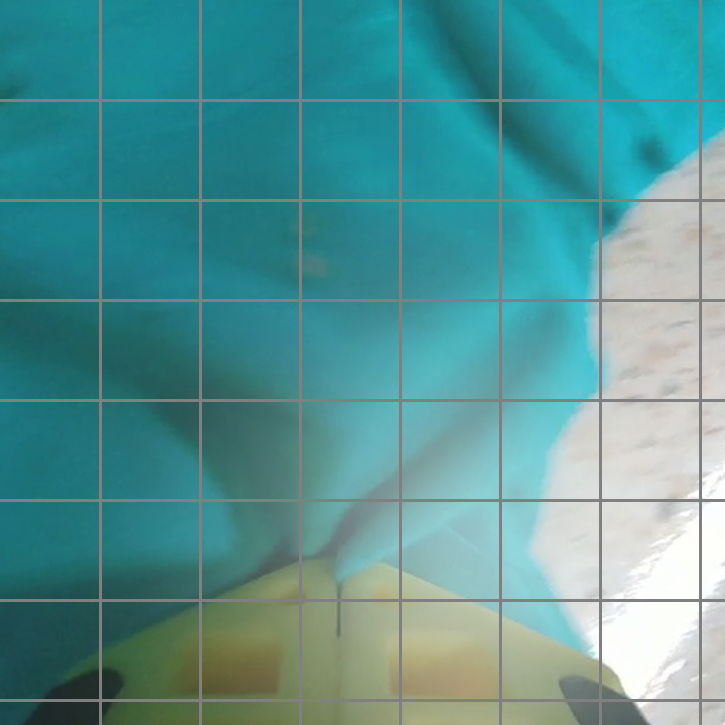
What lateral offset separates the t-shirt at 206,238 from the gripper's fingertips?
left by 2.2 cm
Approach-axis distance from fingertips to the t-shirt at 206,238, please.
about 3.9 cm
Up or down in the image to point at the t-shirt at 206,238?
up
